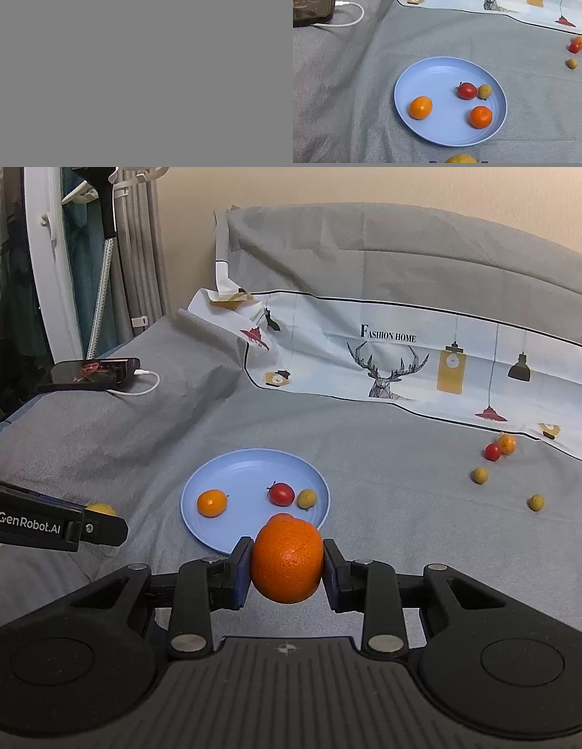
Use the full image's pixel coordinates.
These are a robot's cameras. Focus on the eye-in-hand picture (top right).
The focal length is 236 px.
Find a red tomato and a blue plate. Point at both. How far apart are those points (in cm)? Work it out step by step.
Red tomato: pixel (467, 90), depth ≈ 40.5 cm
Blue plate: pixel (435, 75), depth ≈ 43.3 cm
Gap across the image ≈ 6.5 cm
Depth gap = 43.3 − 40.5 = 2.8 cm
Straight-line distance = √(gap across the image² + depth gap²) = √(6.5² + 2.8²) = 7.1 cm
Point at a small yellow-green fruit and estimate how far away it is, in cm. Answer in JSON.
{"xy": [485, 90], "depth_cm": 41.6}
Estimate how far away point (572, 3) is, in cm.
68.0
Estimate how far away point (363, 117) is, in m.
0.356
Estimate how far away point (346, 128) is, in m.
0.319
